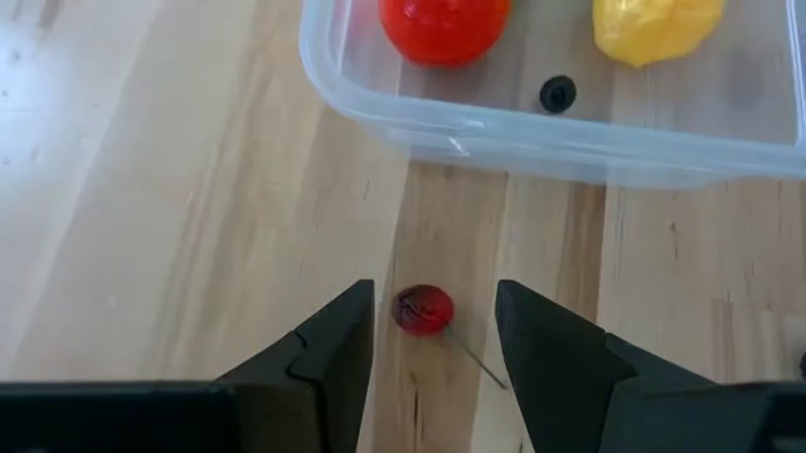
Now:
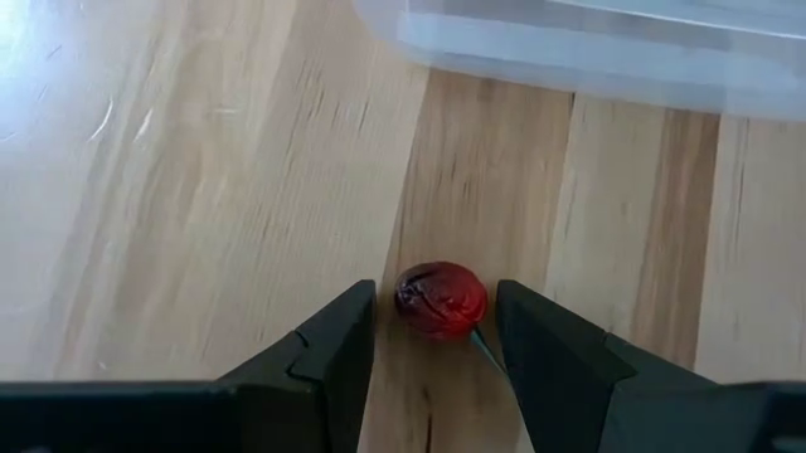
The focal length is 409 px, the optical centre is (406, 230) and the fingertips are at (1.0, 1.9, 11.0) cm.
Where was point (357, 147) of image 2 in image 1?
[362, 211]
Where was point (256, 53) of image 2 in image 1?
[293, 149]
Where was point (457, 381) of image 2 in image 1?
[434, 365]
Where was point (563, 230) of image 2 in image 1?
[504, 259]
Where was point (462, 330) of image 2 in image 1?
[438, 327]
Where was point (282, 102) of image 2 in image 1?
[311, 182]
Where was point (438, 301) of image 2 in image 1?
[420, 309]
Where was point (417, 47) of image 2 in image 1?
[402, 143]
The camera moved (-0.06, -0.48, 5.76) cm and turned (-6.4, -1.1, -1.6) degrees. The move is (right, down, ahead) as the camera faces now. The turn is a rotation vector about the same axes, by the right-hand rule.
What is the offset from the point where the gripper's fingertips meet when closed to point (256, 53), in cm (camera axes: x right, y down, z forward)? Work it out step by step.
Same point in image 1: (293, 149)
Lens distortion: small
Corrected for the turn = (293, 149) rotated by (6.4, 1.1, 1.6) degrees = (301, 98)
Shift in x = 301 - 256 = 45 px
Pixels from centre = 301 - 406 = -105 px
Depth = (focal length × move right - pixels from centre × move ahead) / shift = (409 × (-0.06) - (-105) × 5.76) / 45 = (-24.54 - (-604.8)) / 45 = 580.26 / 45 = 12.9 cm
Right of the camera = (x - centre x) × depth / focal length = (256 - 406) × 12.9 / 409 = -4.7 cm
Down from the camera = (y - centre y) × depth / focal length = (53 - 230) × 12.9 / 409 = -5.6 cm
From the fingertips = (right, down, depth) - fingertips = (-4.7, -5.6, 12.9) - (1.0, 1.9, 11.0) = (-5.7, -7.5, 1.9) cm
Is that point where the fingertips would close? no
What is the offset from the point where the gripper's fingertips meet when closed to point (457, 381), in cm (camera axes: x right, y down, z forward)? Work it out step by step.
Same point in image 1: (434, 365)
Lens distortion: small
Corrected for the turn = (434, 365) rotated by (6.4, 1.1, 1.6) degrees = (438, 317)
Shift in y = 317 - 381 = -64 px
Pixels from centre = 317 - 230 = 87 px
Depth = (focal length × move down - pixels from centre × move ahead) / shift = (409 × (-0.48) - 87 × 5.76) / (-64) = (-196.32 - 501.12) / (-64) = -697.44 / (-64) = 10.9 cm
Right of the camera = (x - centre x) × depth / focal length = (457 - 406) × 10.9 / 409 = 1.4 cm
Down from the camera = (y - centre y) × depth / focal length = (381 - 230) × 10.9 / 409 = 4.0 cm
From the fingertips = (right, down, depth) - fingertips = (1.4, 4.0, 10.9) - (1.0, 1.9, 11.0) = (0.4, 2.1, -0.1) cm
Is that point where the fingertips would close? no
